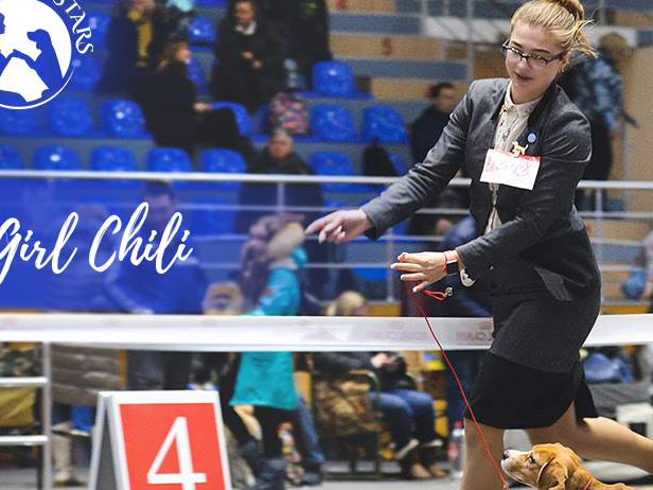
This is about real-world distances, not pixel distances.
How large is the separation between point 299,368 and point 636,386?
6.93 feet

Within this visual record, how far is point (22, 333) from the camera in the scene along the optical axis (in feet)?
23.2

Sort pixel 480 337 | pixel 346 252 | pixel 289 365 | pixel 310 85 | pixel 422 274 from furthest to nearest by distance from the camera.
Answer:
pixel 310 85
pixel 346 252
pixel 289 365
pixel 480 337
pixel 422 274

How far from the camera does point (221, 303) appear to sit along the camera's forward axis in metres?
11.3

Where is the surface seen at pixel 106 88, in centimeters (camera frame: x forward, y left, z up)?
(1438, 172, 123)

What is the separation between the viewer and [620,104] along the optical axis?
1678cm

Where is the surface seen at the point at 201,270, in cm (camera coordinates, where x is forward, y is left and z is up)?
(1143, 78, -16)

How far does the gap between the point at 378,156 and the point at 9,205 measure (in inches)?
174

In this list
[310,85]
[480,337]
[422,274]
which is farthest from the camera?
[310,85]

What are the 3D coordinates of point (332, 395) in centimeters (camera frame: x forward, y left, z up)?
(1131, -4, -94)

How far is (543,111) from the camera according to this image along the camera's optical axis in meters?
5.01

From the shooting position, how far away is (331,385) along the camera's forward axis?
11.3 m

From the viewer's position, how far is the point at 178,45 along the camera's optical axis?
14454mm

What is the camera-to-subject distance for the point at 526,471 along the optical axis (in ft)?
15.7

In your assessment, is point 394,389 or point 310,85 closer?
point 394,389

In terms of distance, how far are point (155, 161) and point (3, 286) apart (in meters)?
3.66

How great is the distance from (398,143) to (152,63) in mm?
2578

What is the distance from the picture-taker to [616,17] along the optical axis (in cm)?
1905

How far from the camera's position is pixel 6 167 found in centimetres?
1374

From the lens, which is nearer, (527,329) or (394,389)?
(527,329)

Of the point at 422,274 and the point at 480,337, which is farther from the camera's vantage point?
the point at 480,337

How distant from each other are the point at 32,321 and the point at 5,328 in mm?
205

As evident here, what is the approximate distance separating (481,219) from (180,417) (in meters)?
1.96
